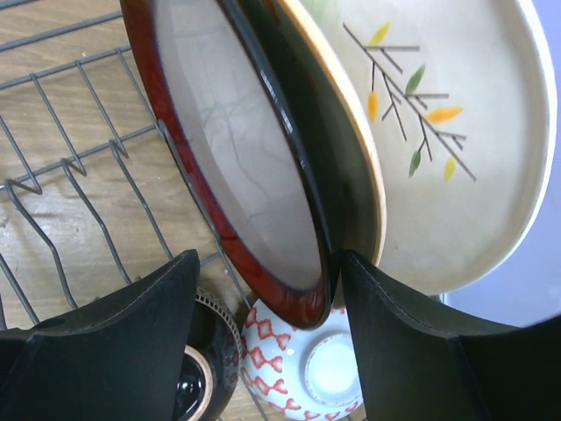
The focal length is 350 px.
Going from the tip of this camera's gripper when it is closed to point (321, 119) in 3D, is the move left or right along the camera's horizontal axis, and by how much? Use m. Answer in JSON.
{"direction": "right", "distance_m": 0.018}

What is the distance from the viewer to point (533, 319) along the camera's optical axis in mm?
308

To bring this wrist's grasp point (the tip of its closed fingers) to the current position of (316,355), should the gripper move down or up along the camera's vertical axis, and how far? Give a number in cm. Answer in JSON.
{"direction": "down", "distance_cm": 7.7}

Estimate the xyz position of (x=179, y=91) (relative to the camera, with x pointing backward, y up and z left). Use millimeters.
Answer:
(-220, 78, 67)

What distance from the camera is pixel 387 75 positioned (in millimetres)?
154

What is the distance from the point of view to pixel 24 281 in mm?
249

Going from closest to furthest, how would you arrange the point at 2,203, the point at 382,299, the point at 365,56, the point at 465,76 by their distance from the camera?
the point at 382,299 → the point at 465,76 → the point at 365,56 → the point at 2,203

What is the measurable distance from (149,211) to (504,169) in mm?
242

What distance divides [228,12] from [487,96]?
0.10m

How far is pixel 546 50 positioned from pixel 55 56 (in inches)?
12.09

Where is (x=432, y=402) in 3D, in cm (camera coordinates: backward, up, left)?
(-6.4, -3.6, -2.8)

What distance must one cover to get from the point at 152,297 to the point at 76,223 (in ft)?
0.67

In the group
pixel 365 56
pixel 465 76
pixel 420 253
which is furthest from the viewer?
pixel 420 253

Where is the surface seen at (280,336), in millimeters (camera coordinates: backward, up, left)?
(-237, -85, 1)

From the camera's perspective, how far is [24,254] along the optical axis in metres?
0.25

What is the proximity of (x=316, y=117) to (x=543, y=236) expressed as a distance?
0.30 meters

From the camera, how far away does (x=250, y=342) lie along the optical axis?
245 mm

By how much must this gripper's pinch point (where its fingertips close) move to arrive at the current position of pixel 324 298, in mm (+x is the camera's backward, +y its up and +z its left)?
(2, -17, -24)

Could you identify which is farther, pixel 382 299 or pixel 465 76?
pixel 465 76

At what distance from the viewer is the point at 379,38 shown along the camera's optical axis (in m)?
0.15

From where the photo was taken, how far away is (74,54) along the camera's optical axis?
265 millimetres

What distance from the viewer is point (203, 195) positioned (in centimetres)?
27.1

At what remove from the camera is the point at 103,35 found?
10.68 inches

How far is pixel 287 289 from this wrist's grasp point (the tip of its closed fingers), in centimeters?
5.9

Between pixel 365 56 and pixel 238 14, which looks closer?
pixel 238 14

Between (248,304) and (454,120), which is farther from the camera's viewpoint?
(248,304)

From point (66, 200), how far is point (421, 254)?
252mm
